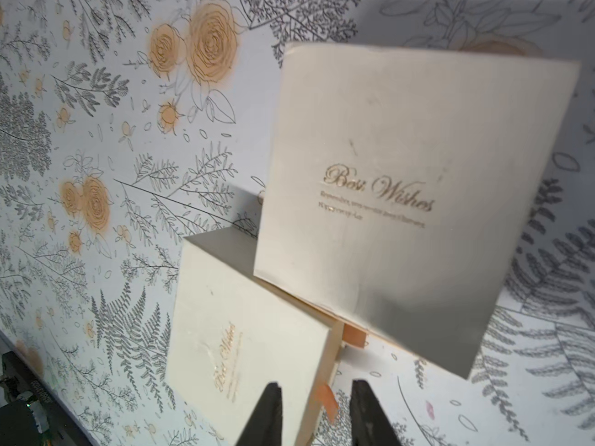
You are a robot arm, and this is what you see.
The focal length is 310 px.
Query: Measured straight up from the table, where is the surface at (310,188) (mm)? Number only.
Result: 35
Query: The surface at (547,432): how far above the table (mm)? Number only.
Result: 0
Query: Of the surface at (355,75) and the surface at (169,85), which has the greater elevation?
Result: surface at (355,75)
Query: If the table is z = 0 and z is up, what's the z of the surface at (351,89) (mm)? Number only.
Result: 35
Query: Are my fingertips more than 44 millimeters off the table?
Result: yep
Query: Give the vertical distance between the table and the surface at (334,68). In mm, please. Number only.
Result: 36
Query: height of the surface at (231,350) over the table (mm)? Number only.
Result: 34
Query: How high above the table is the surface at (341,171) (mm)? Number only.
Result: 35
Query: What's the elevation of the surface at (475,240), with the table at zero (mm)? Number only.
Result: 35
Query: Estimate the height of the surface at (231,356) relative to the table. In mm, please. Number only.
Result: 34
